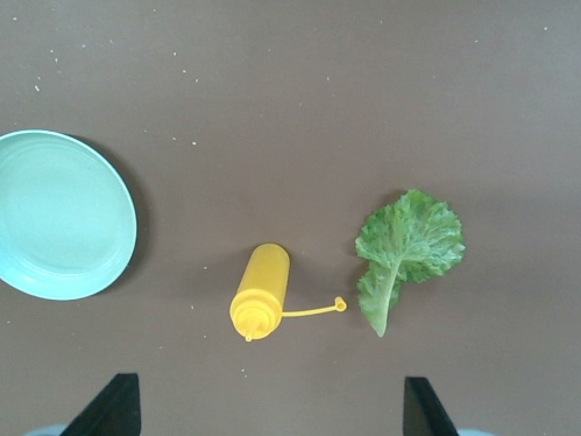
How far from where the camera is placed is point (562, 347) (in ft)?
1.84

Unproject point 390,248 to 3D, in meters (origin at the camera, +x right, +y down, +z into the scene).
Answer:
(0.116, 0.036, 0.517)

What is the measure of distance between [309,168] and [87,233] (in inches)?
10.75

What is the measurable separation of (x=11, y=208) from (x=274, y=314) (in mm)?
353

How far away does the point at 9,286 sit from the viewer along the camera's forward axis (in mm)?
568

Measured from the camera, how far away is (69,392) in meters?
0.61

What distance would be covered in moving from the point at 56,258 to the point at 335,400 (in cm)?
39.6

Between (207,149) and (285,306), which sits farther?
(285,306)

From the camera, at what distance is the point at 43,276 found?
1.807 feet

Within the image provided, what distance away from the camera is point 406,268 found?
1.730 feet

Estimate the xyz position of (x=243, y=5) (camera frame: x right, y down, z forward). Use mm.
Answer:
(-48, -221, 470)

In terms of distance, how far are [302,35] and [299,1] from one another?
0.108 feet

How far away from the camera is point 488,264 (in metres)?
0.54

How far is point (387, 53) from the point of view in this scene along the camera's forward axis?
0.48 metres

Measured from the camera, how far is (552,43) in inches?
18.38

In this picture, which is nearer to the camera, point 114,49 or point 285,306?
point 114,49

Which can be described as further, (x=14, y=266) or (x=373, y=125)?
(x=14, y=266)

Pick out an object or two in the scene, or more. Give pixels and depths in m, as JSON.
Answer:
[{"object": "green lettuce leaf", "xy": [406, 244], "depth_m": 0.510}, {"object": "mint-green plate", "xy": [48, 216], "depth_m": 0.536}, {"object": "yellow squeeze bottle", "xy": [261, 304], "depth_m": 0.397}]
